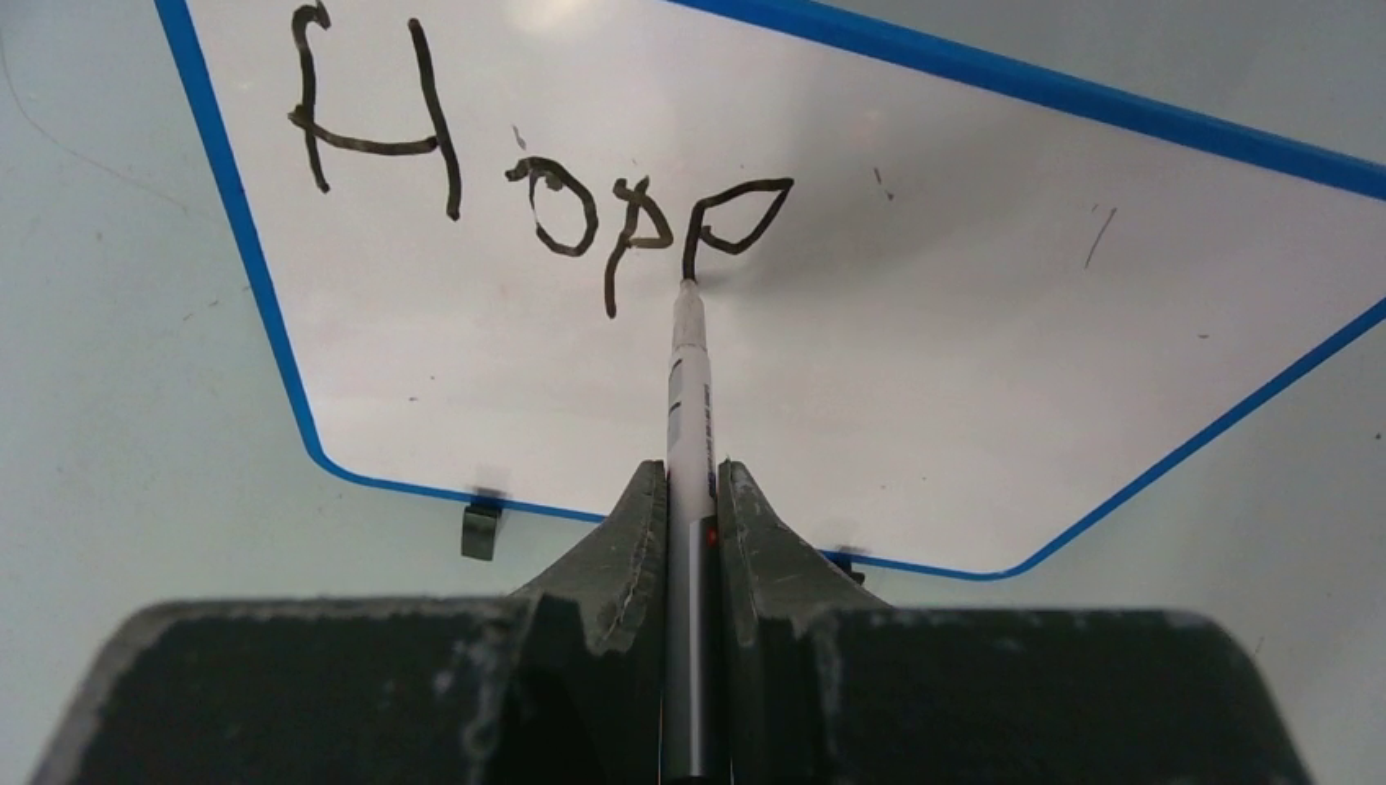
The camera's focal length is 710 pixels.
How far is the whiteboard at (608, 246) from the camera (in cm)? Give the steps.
Physical size ~ 29.9 cm
Edge pixels: (221, 186), (1321, 358)
Size in the image = sqrt((1321 - 221)**2 + (358 - 186)**2) = 1113 px
Depth = focal length * physical size / size in the image = 710 * 29.9 / 1113 = 19.1 cm
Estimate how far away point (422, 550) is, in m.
0.303
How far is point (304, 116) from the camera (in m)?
0.156
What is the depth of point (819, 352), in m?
0.208
